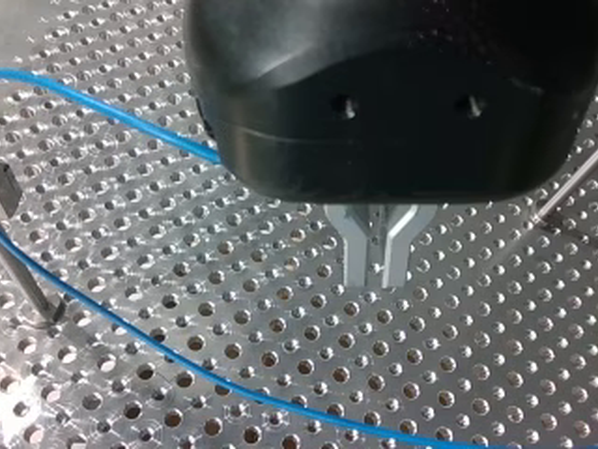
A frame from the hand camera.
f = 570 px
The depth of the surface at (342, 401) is 12in.
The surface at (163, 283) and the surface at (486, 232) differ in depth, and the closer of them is the surface at (163, 283).
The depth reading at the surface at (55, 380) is 11in.
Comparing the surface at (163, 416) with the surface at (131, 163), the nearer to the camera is the surface at (163, 416).
